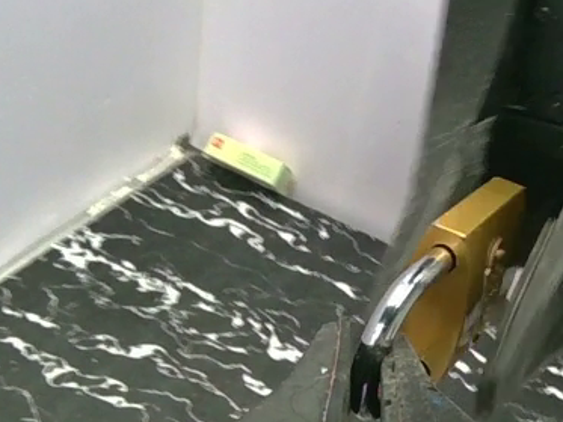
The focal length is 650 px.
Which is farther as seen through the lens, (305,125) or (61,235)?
(305,125)

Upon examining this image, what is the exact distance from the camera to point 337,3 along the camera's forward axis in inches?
30.42

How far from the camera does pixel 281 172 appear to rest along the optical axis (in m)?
0.882

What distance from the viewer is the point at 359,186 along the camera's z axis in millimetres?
868

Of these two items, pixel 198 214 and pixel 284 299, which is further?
pixel 198 214

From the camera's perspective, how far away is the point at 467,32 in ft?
0.592

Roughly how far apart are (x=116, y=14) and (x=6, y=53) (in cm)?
14.6

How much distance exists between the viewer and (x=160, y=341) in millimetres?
675

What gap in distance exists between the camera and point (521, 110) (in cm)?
19.3

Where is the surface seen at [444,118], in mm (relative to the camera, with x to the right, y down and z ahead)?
(45, -25, 175)

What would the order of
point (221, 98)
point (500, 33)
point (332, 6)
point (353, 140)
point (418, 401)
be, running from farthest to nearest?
point (221, 98), point (353, 140), point (332, 6), point (500, 33), point (418, 401)

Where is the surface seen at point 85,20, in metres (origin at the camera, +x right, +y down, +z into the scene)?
(-0.201, -0.198, 0.736)

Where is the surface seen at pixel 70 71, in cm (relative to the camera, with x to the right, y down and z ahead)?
(-22.0, -14.7, 74.6)

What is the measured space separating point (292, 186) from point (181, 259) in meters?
0.208

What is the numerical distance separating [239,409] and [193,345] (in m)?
0.090

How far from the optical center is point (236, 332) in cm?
69.4

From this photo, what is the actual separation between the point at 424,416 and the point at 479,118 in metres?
0.110

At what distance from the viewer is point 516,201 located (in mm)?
183

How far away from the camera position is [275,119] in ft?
2.946

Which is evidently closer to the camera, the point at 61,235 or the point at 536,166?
the point at 536,166

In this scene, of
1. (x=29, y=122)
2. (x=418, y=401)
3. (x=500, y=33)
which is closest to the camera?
(x=418, y=401)

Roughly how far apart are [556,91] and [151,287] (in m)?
0.602

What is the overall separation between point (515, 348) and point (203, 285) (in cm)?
62.4
